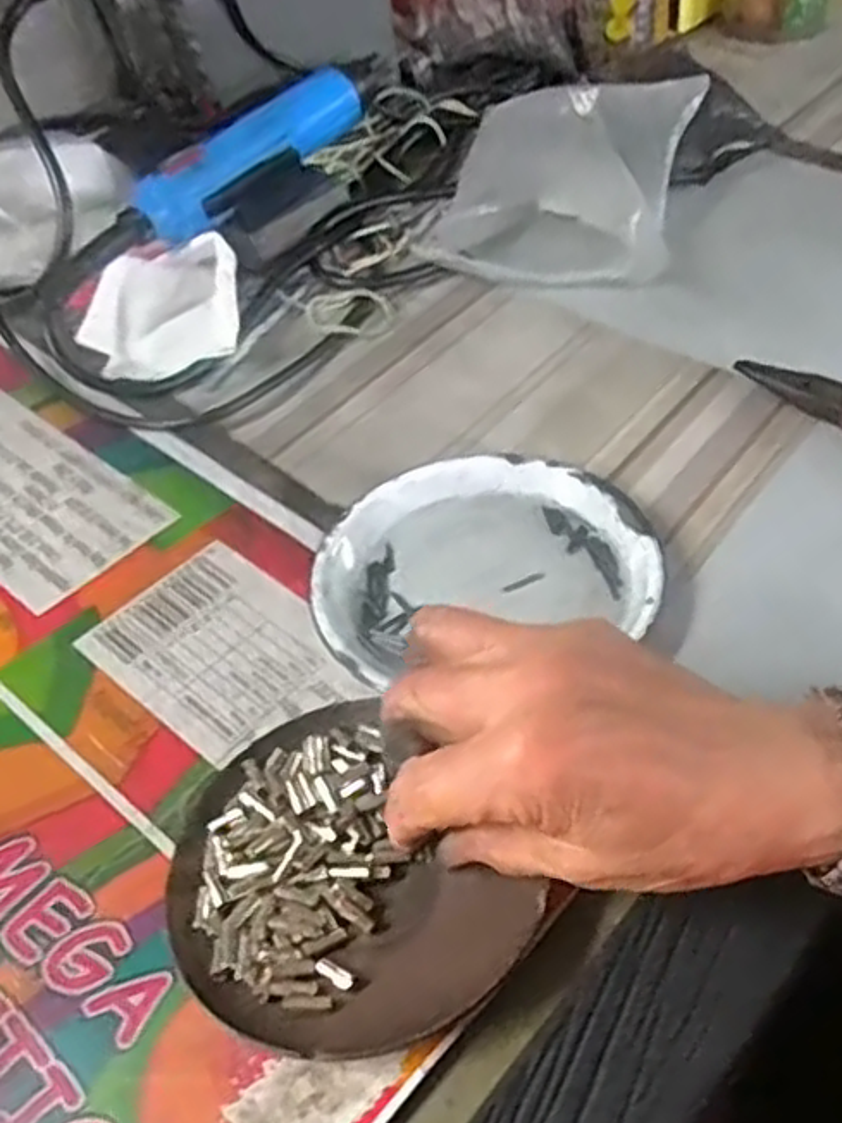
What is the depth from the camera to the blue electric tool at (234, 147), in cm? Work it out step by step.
Opposite edges: (147, 223), (359, 89)
Real span across the line of sight ≈ 13.7 cm
Span in pixels = √((359 − 147)² + (223 − 89)²) = 251 px
Focal length ≈ 960 px
Distance = focal length × real span ÷ span in pixels = 960 × 13.7 ÷ 251 = 52.4 cm
